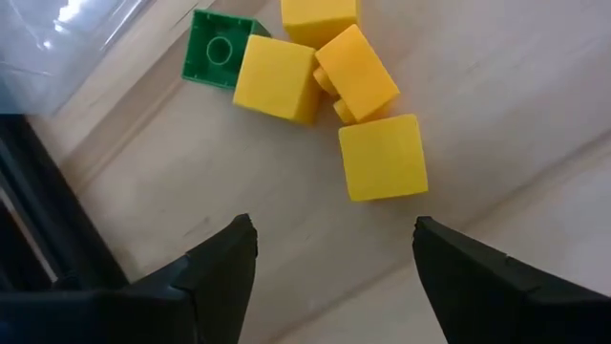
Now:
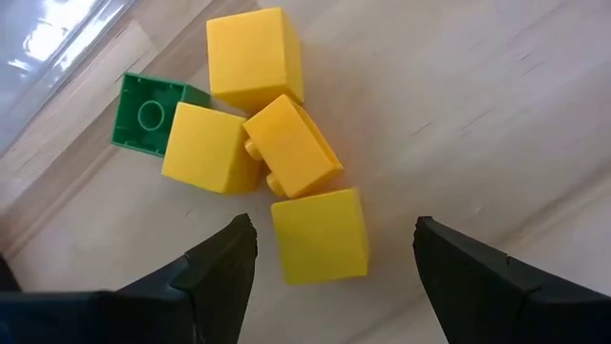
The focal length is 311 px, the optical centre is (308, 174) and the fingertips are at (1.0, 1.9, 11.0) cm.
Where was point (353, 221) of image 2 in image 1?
[414, 143]
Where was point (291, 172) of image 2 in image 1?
[360, 98]
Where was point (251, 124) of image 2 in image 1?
[322, 53]
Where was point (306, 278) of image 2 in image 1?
[370, 195]
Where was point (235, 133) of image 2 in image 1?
[305, 62]
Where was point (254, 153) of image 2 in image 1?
[323, 81]
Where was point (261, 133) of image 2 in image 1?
[331, 61]
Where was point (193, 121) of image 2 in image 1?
[264, 53]
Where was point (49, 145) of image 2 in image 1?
[112, 88]
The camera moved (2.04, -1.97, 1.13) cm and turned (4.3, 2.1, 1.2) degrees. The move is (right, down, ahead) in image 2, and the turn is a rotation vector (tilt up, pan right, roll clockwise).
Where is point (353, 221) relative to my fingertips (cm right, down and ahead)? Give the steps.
Same point in image 1: (414, 143)
Lens distortion: small
With the camera's turn undone = (414, 143) rotated by (-4.3, -2.1, -1.2) degrees = (401, 165)
Disparity in y = 165 - 221 = -56 px
Pixels from centre = 165 - 174 = -9 px
Depth = (focal length * move down - pixels from centre * move ahead) / disparity = (311 * (-1.97) - (-9) * 1.13) / (-56) = (-612.67 - (-10.17)) / (-56) = -602.5 / (-56) = 10.8 cm
Right of the camera = (x - centre x) * depth / focal length = (353 - 308) * 10.8 / 311 = 1.6 cm
Down from the camera = (y - centre y) * depth / focal length = (221 - 174) * 10.8 / 311 = 1.6 cm
Offset = (right, down, depth) - fingertips = (1.6, 1.6, 10.8) - (1.0, 1.9, 11.0) = (0.6, -0.3, -0.2) cm
Is that point where the fingertips would close? yes
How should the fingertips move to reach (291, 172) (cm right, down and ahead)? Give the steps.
Same point in image 1: (360, 98)
Lens distortion: small
With the camera's turn undone = (360, 98) rotated by (-4.3, -2.1, -1.2) degrees = (346, 122)
Disparity in x = 346 - 291 = 55 px
Pixels from centre = 346 - 308 = 38 px
Depth = (focal length * move right - pixels from centre * move ahead) / disparity = (311 * 2.04 - 38 * 1.13) / 55 = (634.44 - 42.94) / 55 = 591.5 / 55 = 10.8 cm
Right of the camera = (x - centre x) * depth / focal length = (291 - 308) * 10.8 / 311 = -0.6 cm
Down from the camera = (y - centre y) * depth / focal length = (172 - 174) * 10.8 / 311 = -0.1 cm
Offset = (right, down, depth) - fingertips = (-0.6, -0.1, 10.8) - (1.0, 1.9, 11.0) = (-1.6, -2.0, -0.2) cm
Is that point where the fingertips would close? no
